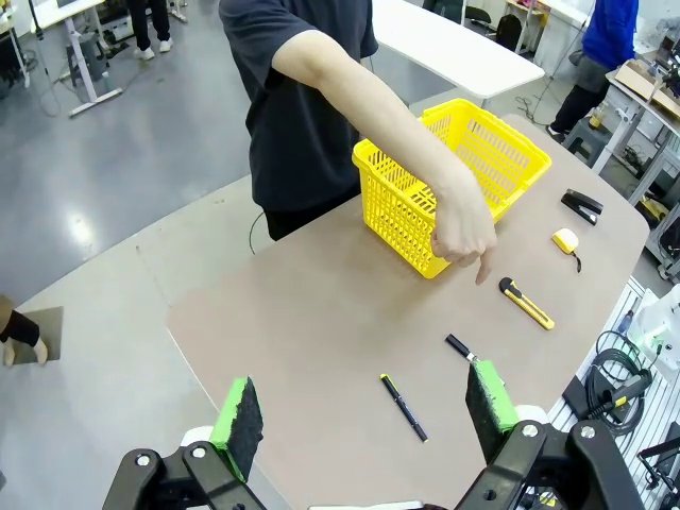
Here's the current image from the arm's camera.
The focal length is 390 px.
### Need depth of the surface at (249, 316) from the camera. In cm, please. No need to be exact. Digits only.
66

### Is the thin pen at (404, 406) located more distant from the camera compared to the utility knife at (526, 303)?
No.

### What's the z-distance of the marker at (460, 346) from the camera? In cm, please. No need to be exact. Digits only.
65

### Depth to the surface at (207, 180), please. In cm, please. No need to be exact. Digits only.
212

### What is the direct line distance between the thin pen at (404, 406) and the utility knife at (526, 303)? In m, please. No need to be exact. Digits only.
0.33

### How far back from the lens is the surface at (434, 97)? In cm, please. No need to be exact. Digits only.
283

